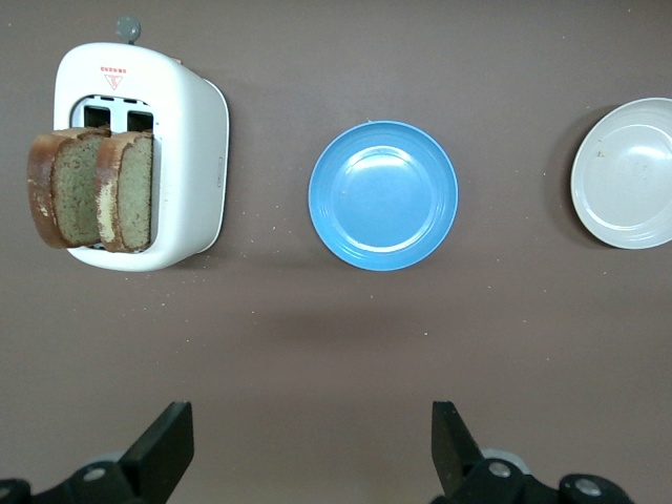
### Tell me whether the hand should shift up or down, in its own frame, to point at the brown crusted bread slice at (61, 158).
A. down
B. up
B. up

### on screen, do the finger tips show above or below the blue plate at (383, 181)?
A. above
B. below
B. below

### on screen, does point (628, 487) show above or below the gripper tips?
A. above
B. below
B. below

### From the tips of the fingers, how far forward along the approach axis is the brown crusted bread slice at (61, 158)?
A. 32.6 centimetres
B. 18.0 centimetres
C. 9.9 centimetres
B. 18.0 centimetres

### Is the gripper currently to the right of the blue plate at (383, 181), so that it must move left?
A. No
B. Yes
A. No

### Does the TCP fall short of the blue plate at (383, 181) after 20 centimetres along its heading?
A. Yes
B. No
A. Yes

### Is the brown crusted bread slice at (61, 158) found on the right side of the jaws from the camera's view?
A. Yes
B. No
B. No

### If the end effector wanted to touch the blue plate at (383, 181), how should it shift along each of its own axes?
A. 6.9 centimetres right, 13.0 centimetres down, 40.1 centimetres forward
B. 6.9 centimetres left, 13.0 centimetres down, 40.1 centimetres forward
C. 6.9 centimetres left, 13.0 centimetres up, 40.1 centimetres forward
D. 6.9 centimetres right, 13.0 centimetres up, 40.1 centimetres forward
D. 6.9 centimetres right, 13.0 centimetres up, 40.1 centimetres forward

